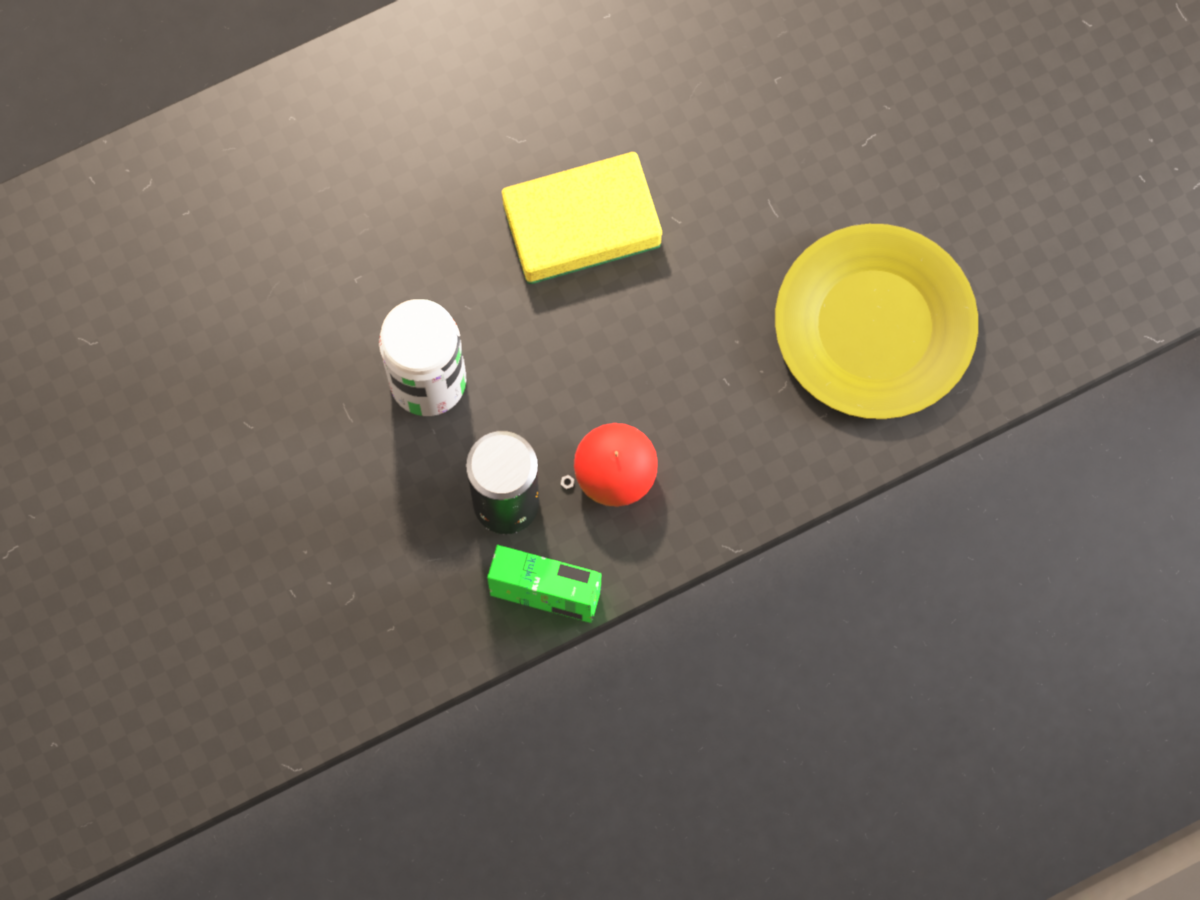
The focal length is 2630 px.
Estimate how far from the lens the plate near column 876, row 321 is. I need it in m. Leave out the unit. 2.15
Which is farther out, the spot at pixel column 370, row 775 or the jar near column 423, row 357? spot at pixel column 370, row 775
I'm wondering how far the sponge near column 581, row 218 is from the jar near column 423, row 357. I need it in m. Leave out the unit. 0.21
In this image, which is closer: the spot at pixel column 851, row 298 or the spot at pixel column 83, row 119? spot at pixel column 851, row 298
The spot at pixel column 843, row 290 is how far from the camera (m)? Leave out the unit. 2.15
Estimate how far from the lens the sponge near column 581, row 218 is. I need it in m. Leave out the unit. 2.13
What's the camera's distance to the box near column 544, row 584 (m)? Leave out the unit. 2.02
